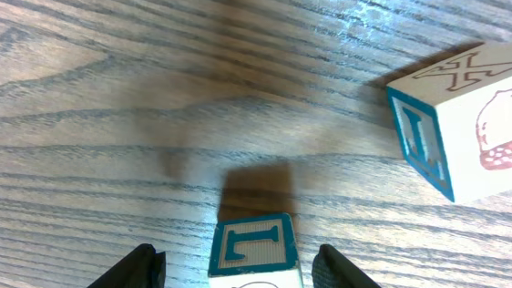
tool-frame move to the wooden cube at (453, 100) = right: 5.2 cm, then up: 5.4 cm, then back: 0.5 cm
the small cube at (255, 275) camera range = 8.7 cm
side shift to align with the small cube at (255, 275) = right: 0.9 cm
